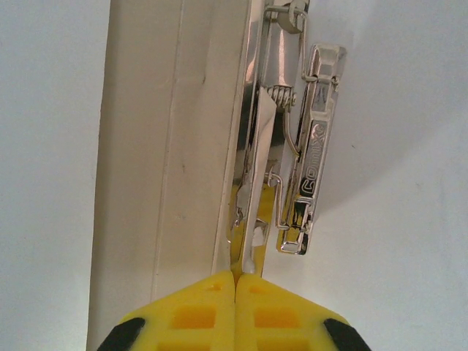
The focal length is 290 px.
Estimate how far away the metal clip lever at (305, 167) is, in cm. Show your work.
Physical span ≈ 7.0 cm
Endpoints: (289, 253), (330, 45)
Apparent span = √((330 − 289)² + (253 − 45)²) = 212 px
Depth = focal length × physical span ÷ apparent span = 290 × 7.0 ÷ 212 = 9.6 cm
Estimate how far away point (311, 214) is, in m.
0.098
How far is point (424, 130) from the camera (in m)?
0.095
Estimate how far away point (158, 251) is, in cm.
10.0
